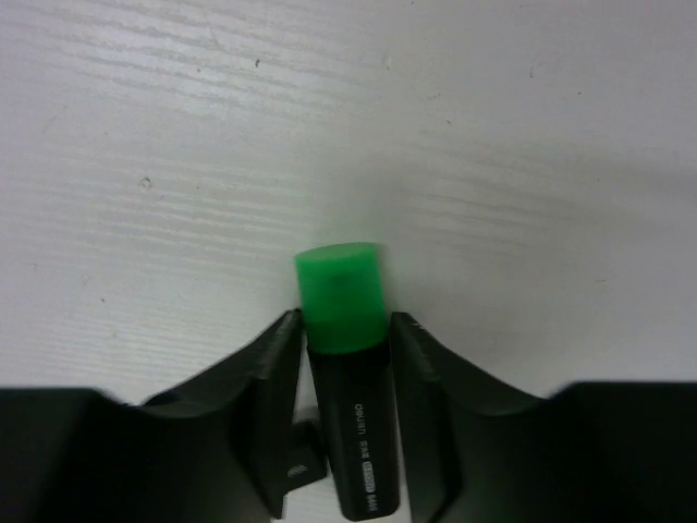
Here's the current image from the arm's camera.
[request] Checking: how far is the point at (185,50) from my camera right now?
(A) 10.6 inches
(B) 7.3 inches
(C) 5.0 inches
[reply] C
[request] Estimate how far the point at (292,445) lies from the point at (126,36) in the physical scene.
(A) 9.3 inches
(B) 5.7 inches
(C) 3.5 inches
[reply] B
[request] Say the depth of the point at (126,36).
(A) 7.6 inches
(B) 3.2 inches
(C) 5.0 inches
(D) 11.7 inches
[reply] C
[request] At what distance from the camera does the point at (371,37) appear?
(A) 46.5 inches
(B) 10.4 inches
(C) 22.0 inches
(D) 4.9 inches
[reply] D
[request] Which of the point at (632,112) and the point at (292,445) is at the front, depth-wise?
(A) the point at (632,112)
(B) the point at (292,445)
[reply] A
